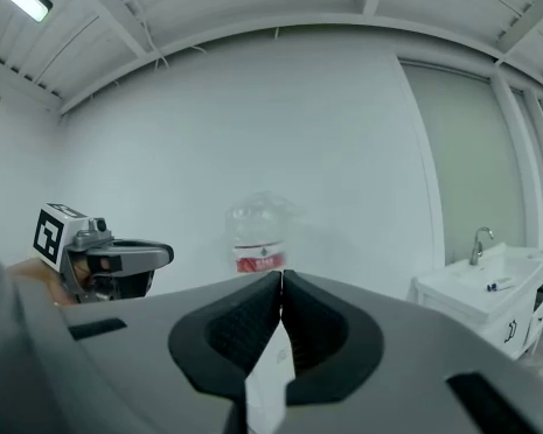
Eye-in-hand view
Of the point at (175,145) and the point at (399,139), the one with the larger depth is the point at (175,145).
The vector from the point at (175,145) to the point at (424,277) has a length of 197.5 centimetres.
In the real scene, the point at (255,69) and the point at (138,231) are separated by 156.5 centimetres, point to point.
